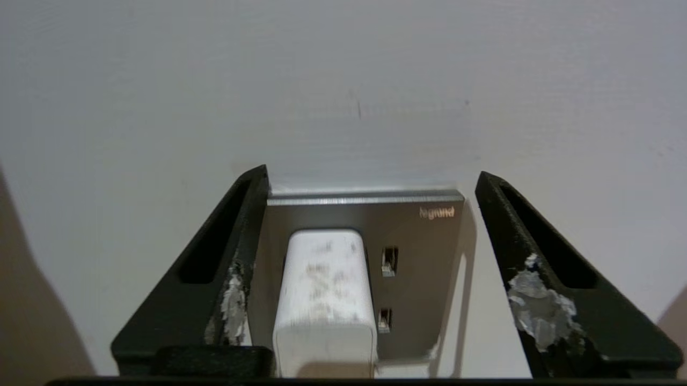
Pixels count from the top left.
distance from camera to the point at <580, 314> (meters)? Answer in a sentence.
Measured from the camera, the point at <580, 314> is 0.070 meters away.
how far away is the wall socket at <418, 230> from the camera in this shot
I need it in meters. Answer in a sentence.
Relative to the camera, the wall socket at <418, 230> sits at a depth of 0.129 meters.
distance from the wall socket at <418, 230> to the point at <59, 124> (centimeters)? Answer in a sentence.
The distance separating the wall socket at <418, 230> and the point at <59, 124> is roughly 13.0 centimeters.
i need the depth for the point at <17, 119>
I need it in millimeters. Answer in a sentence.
Relative to the camera, the point at <17, 119> sits at a depth of 116 millimeters.
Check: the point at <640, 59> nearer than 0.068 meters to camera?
No.
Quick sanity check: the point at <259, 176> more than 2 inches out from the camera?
Yes.
